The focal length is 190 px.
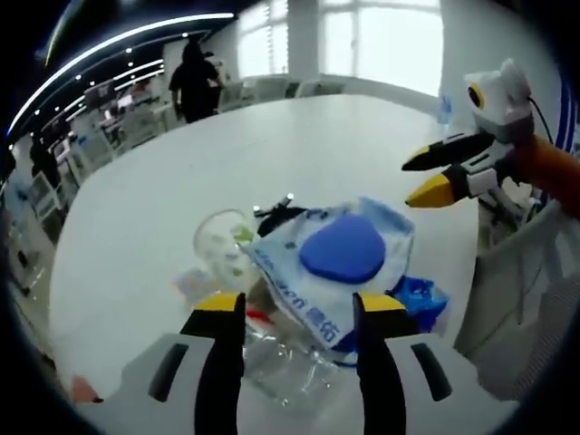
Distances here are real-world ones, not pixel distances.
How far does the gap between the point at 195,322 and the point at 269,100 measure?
2.881 m

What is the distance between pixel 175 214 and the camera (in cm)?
28.5

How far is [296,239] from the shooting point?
189 mm

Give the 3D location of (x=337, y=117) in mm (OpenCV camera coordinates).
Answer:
(169, -406, 740)

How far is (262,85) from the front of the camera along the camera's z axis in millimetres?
2272

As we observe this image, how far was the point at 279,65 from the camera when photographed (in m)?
2.648

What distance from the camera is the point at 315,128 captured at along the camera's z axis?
1.990 feet

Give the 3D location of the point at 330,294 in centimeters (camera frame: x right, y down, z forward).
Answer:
(2.6, 6.6, 14.5)

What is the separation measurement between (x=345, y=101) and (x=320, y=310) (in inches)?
55.15

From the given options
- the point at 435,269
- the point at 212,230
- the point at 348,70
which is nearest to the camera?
the point at 212,230

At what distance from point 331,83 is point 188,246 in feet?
8.650

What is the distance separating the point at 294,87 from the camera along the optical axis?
7.156 ft

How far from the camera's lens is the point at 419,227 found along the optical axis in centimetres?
25.9

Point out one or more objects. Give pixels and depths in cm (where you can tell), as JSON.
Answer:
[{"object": "black cable", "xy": [276, 213]}, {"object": "blue packet", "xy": [421, 299], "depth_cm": 16.0}, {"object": "clear cup", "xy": [222, 243]}, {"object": "white chair", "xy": [517, 272]}, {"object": "clear wrapper", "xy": [290, 362]}, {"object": "white table", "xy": [272, 154], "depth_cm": 44.3}]

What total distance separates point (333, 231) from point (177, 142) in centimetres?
67.8

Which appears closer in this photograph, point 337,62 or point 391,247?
point 391,247

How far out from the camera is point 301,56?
2261 millimetres

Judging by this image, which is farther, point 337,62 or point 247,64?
point 247,64
